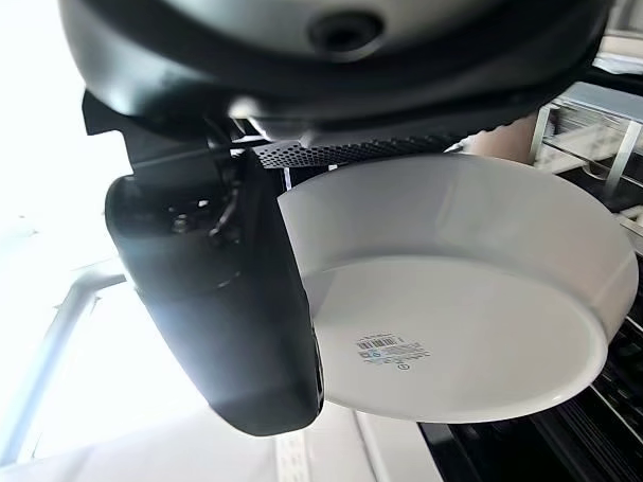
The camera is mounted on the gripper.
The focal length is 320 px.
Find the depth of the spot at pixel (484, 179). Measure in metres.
0.103 metres
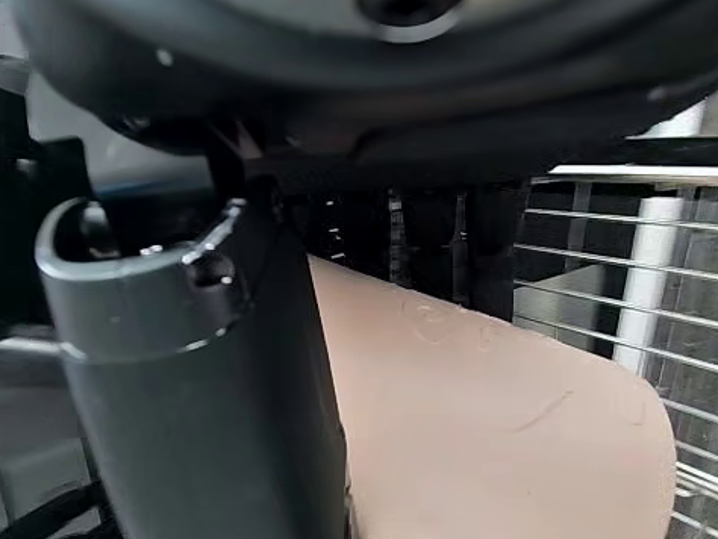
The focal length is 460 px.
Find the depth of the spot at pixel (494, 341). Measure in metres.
0.112 metres
